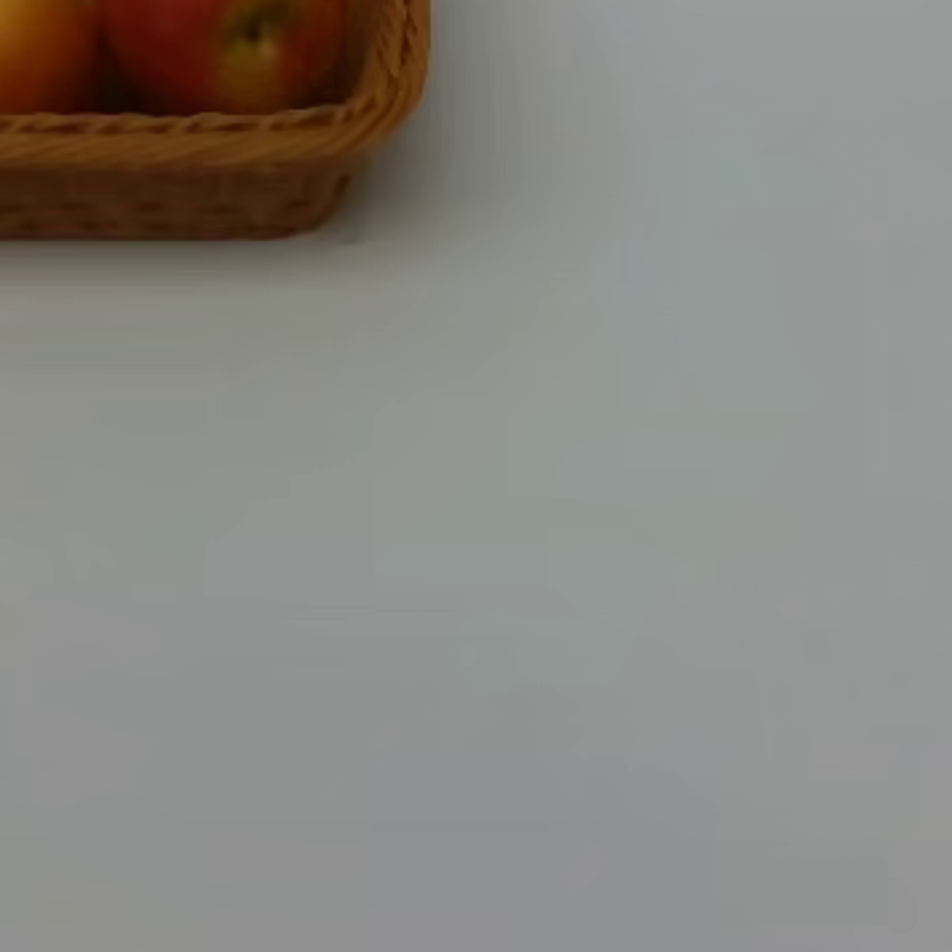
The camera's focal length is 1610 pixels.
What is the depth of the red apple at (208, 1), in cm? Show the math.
Actual span ≈ 8.2 cm
Edges: (102, 1), (346, 1)
Span in pixels = 346 - 102 = 244 px
Depth = focal length * actual span / span in pixels = 1610 * 8.2 / 244 = 54.1 cm
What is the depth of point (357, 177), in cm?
58.5
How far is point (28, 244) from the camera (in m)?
0.565
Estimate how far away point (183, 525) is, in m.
0.477
